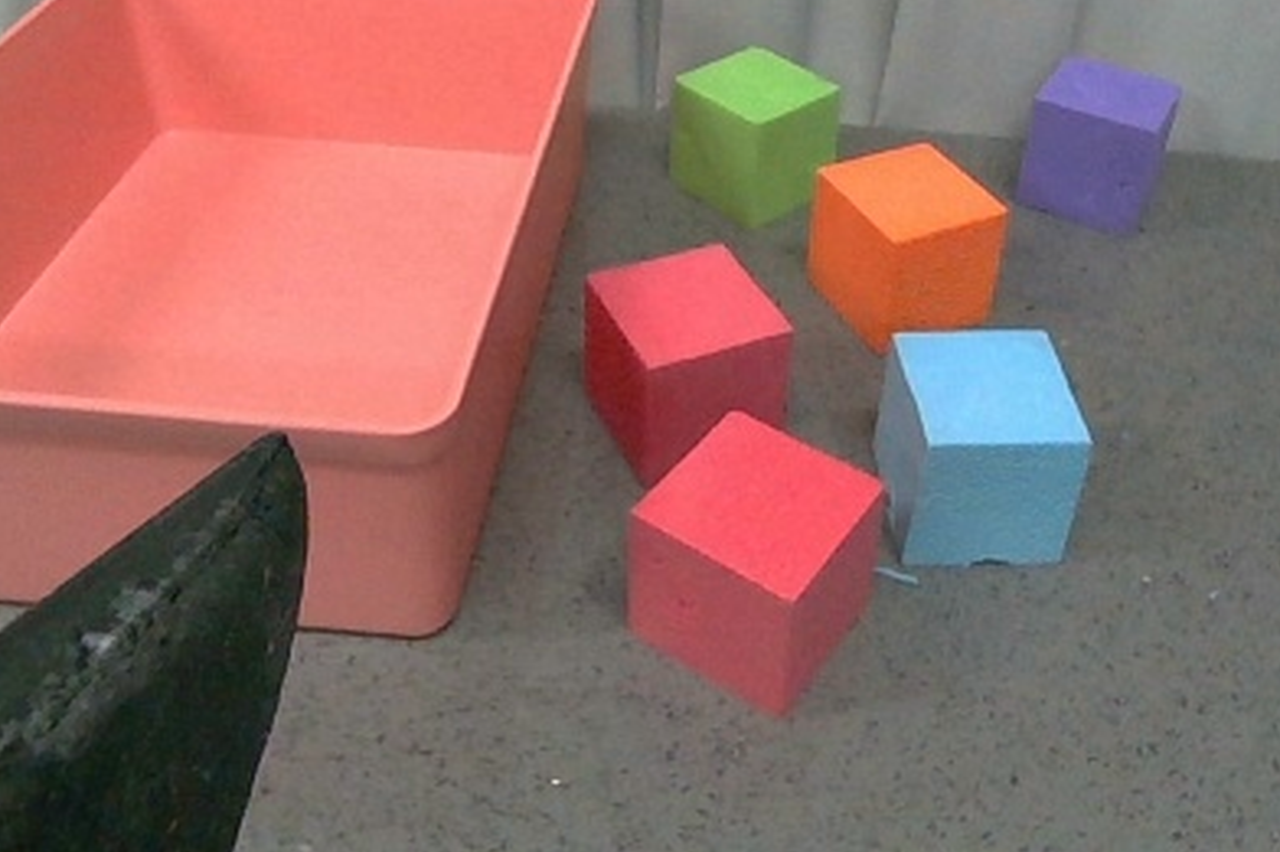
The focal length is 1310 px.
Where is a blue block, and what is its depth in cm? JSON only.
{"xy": [984, 445], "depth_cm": 43.2}
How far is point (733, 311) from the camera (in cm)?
48.3
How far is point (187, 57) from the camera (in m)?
0.666
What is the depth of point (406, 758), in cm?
38.7
